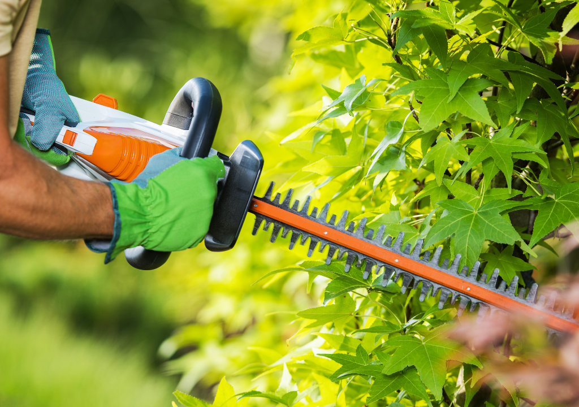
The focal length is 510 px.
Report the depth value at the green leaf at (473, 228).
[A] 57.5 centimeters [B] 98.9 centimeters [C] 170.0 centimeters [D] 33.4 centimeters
A
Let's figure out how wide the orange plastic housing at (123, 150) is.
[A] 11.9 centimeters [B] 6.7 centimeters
B
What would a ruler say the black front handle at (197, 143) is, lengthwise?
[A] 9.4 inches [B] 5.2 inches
A
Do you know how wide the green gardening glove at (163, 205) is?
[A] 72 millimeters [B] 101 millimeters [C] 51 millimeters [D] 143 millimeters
B
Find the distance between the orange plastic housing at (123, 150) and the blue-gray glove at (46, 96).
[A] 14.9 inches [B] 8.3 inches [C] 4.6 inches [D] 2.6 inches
C
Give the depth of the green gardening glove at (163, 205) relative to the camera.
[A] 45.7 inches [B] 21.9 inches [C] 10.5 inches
B
